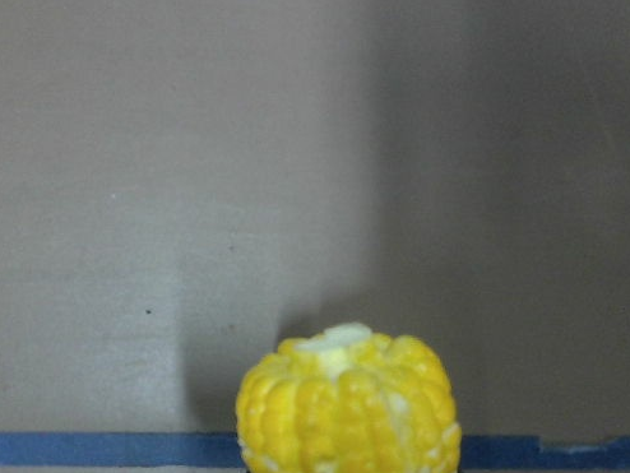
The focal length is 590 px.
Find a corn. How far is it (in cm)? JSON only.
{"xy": [347, 429], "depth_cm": 11.3}
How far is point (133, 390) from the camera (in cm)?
16.7
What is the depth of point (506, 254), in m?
0.164
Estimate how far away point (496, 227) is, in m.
0.164
